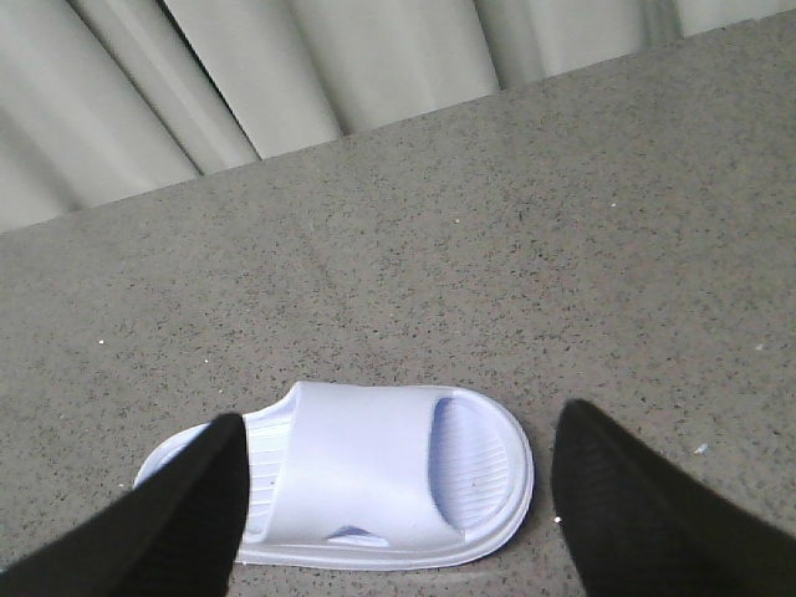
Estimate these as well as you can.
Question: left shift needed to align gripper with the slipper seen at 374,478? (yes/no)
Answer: yes

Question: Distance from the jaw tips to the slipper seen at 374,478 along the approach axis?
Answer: Still 5.9 in.

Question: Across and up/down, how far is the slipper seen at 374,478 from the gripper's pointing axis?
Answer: Move the gripper 0.5 in left and 4.9 in down.

